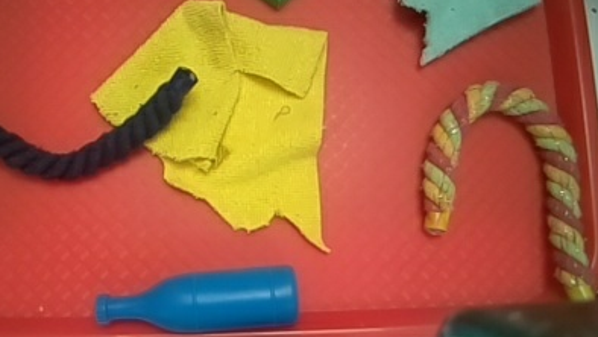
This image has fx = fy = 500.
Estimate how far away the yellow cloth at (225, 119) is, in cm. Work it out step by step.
Actual size ~ 12.5 cm
Edge pixels: (202, 199), (255, 20)
Size in pixels = sqrt((255 - 202)**2 + (199 - 20)**2) = 187 px
Depth = focal length * actual size / size in pixels = 500 * 12.5 / 187 = 33.4 cm
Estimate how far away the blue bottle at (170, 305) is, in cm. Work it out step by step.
Actual size ~ 12.4 cm
Edge pixels: (94, 311), (297, 296)
Size in pixels = sqrt((297 - 94)**2 + (311 - 296)**2) = 204 px
Depth = focal length * actual size / size in pixels = 500 * 12.4 / 204 = 30.4 cm
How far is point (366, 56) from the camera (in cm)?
33.7
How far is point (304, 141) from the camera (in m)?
0.328
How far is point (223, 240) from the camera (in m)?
0.326
